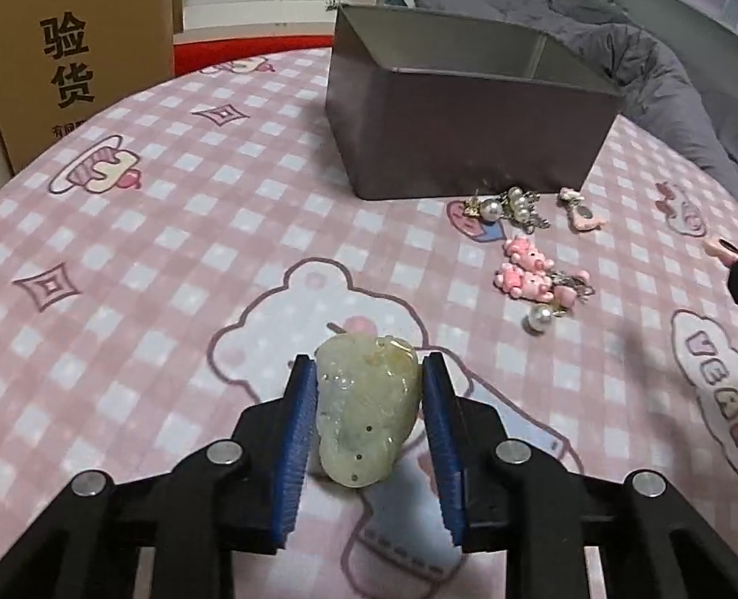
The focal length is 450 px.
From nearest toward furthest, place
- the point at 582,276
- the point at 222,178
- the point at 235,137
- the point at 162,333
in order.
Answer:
the point at 162,333
the point at 582,276
the point at 222,178
the point at 235,137

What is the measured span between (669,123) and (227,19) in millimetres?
1284

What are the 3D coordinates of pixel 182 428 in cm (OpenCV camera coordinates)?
(-5.8, 4.1, 13.0)

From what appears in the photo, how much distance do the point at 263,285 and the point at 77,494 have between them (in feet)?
0.380

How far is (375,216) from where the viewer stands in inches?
8.08

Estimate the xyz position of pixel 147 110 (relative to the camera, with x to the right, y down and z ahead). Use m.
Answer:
(-0.135, -0.111, 0.235)

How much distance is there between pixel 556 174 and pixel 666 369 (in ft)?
0.398

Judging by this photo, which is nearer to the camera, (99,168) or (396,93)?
(396,93)

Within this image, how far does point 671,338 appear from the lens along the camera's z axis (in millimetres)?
185

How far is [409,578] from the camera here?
0.113m

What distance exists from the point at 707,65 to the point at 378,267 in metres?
2.024

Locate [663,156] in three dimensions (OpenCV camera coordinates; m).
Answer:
(0.251, -0.115, 0.313)

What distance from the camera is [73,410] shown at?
0.408 feet

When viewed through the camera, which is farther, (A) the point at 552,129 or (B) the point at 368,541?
(A) the point at 552,129

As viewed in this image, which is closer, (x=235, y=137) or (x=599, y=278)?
(x=599, y=278)

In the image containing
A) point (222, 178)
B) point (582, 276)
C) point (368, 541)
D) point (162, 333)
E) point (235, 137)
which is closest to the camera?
point (368, 541)

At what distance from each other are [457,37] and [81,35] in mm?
866

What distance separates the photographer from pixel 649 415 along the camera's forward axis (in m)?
0.157

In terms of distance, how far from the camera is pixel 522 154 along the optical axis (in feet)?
0.697

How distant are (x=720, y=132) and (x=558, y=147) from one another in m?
1.182

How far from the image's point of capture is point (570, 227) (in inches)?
8.86

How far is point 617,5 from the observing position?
1.659 metres

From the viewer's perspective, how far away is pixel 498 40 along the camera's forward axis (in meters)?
0.248
